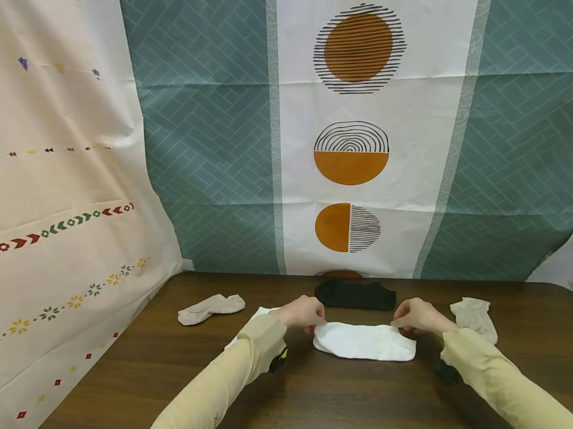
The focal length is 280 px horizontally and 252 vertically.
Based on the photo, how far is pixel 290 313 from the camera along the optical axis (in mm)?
452

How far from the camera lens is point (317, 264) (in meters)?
0.721

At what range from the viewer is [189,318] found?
60.2 cm

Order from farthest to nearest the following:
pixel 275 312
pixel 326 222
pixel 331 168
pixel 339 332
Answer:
pixel 326 222 > pixel 331 168 > pixel 339 332 > pixel 275 312

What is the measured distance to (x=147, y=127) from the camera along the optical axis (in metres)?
0.563

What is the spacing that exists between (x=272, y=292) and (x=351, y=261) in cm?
21.3

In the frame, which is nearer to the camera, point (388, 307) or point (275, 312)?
point (275, 312)

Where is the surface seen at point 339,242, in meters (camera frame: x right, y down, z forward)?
(0.128, 0.075, 0.675)

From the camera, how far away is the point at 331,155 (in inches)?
23.20

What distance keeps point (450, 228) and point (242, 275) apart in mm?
541

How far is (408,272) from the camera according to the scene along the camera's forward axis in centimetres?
71.2

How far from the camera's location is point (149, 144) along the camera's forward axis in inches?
22.86

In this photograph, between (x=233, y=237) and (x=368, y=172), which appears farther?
(x=233, y=237)

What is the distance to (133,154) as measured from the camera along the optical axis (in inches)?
22.17

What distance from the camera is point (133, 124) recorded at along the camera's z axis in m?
0.549

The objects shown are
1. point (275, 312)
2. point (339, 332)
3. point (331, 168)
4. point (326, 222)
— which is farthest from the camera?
point (326, 222)

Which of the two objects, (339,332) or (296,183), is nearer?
(339,332)

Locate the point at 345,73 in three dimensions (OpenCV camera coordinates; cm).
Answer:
(11.1, -29.3, 52.7)

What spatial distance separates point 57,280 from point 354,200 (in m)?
0.591

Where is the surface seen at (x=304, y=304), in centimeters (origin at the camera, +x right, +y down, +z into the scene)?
(3.2, 17.5, 48.9)

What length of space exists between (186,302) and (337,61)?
2.174 ft

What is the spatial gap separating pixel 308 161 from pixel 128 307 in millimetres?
548

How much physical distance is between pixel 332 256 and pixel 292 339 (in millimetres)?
237
